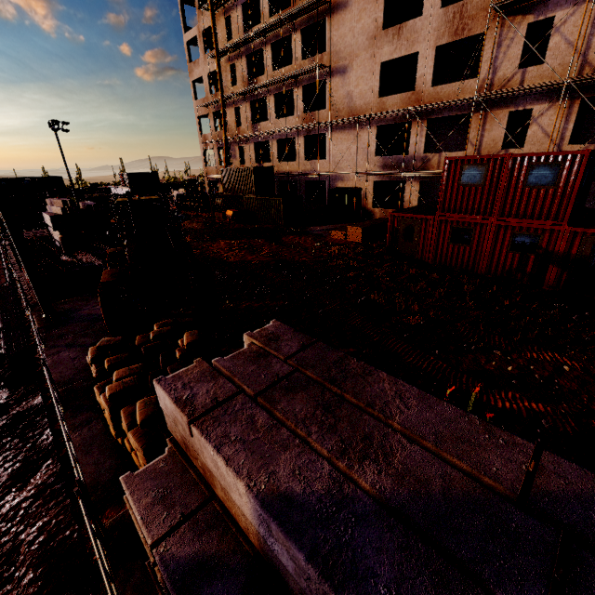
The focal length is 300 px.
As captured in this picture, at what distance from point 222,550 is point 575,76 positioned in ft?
77.7

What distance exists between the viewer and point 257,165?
1363 inches

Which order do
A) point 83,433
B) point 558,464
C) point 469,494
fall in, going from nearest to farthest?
1. point 469,494
2. point 558,464
3. point 83,433

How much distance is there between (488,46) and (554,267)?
14380 mm

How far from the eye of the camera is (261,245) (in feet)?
69.0

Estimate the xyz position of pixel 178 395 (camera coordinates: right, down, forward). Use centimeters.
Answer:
(-120, 100, 302)

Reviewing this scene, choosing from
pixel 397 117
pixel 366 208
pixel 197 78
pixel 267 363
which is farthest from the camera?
pixel 197 78

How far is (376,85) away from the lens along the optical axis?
2236cm

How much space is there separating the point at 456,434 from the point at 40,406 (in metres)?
21.4

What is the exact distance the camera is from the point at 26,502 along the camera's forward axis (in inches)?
451

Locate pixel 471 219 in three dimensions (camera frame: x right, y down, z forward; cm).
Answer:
(789, -351, 1346)

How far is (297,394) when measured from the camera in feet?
9.72

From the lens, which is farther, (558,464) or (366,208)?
(366,208)

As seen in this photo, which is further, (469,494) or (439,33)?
(439,33)

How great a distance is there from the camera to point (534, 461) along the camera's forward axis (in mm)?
2111

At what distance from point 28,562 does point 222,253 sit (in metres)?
15.7

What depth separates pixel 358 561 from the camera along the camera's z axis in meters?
1.70

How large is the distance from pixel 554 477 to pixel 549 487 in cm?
11

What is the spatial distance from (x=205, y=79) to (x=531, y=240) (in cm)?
4022

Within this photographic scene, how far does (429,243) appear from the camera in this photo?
49.6 feet

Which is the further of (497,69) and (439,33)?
(439,33)

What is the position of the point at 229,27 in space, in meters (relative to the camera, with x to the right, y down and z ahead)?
(-7.57, -29.93, 32.97)

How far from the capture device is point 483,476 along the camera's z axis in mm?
2129
